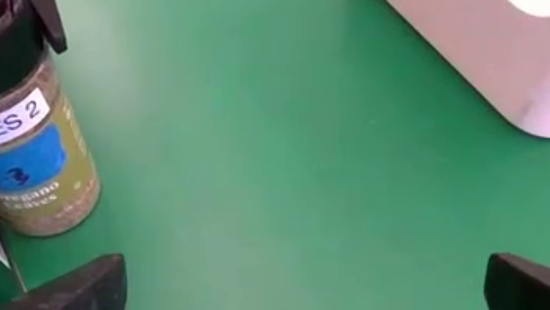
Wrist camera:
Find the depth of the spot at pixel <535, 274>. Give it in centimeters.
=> roughly 9.3 centimeters
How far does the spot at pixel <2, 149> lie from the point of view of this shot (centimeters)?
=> roughly 16.8 centimeters
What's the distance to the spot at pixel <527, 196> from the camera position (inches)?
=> roughly 9.5 inches
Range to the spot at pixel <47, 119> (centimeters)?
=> roughly 17.4 centimeters
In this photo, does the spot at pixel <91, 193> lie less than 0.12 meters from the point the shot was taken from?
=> no
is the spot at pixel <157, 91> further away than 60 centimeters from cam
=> no
